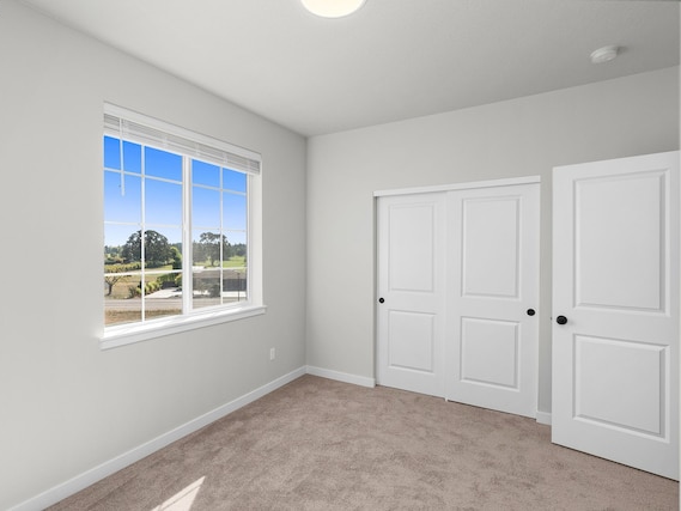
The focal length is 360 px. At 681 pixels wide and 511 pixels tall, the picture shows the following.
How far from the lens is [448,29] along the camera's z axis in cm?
212

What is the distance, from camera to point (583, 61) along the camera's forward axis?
252 centimetres

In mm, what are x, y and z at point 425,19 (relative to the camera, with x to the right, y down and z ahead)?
(473, -1322, 2024)

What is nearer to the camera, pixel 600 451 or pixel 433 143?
pixel 600 451

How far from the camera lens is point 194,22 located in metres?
2.00

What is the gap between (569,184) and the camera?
8.51ft

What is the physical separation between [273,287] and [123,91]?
2101 mm

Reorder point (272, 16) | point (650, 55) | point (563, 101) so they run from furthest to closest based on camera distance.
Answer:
point (563, 101)
point (650, 55)
point (272, 16)

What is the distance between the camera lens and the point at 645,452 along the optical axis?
235cm

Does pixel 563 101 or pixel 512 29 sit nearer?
pixel 512 29

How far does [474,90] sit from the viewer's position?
295cm

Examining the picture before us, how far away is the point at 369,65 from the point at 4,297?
257cm

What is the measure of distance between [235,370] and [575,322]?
2726 mm

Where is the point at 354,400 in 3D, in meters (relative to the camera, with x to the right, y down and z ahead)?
(0.13, 1.38, 3.43)

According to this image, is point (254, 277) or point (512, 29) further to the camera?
point (254, 277)

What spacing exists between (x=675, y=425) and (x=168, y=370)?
10.9 feet

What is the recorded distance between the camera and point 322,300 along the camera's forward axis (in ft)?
13.4

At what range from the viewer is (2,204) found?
1750 mm

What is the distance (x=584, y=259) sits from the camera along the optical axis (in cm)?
256

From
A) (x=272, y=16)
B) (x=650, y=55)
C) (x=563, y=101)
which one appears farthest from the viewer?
(x=563, y=101)

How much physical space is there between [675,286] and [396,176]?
7.43 feet

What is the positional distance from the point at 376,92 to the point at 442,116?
0.82 metres

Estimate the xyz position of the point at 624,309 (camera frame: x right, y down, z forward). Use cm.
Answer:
(187, 36, 244)
